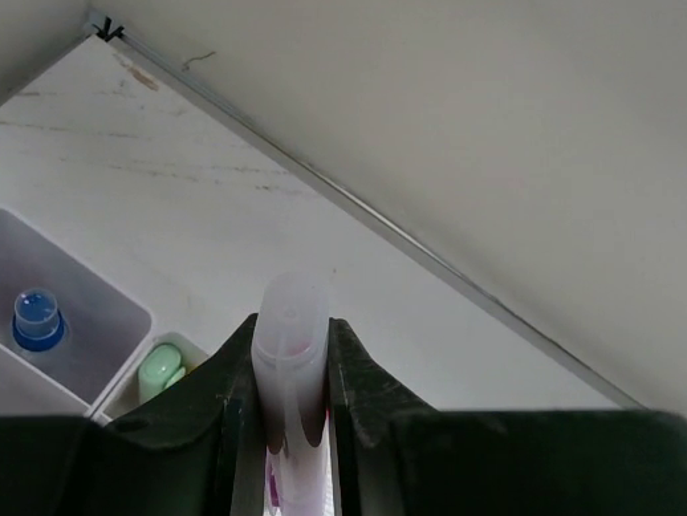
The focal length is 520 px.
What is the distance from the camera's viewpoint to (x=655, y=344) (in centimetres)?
51.0

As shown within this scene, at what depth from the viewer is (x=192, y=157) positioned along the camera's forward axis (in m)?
0.448

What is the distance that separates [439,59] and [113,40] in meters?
0.300

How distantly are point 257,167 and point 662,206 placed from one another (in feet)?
1.077

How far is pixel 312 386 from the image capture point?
4.35 inches

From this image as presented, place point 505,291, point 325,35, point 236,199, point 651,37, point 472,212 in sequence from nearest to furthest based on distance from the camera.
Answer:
point 651,37 → point 325,35 → point 236,199 → point 472,212 → point 505,291

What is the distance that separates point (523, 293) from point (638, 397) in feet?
0.622

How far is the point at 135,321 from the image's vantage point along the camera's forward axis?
0.253 m

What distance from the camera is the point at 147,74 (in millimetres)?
461

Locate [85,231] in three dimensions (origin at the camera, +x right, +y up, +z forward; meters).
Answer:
(-0.193, 0.020, 0.379)

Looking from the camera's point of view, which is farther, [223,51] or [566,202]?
[223,51]

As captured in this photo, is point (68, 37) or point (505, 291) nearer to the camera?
point (68, 37)

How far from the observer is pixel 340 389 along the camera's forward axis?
9.0 cm

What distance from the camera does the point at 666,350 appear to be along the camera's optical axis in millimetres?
511

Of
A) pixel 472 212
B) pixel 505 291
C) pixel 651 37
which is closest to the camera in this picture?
pixel 651 37

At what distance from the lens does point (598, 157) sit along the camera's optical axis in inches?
15.14

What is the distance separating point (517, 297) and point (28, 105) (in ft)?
1.579

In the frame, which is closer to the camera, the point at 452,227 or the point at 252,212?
the point at 252,212

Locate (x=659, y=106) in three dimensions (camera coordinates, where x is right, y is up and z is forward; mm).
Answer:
(202, 97, 340)

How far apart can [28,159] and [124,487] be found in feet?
1.369

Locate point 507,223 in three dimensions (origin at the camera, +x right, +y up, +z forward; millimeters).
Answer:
(146, 31, 472)

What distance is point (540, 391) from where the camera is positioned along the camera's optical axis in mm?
515

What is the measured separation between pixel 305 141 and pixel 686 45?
11.92 inches
